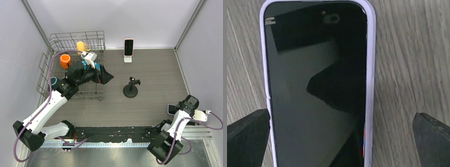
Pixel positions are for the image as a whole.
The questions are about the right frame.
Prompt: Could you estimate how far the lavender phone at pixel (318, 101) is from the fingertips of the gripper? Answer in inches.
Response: 1.3

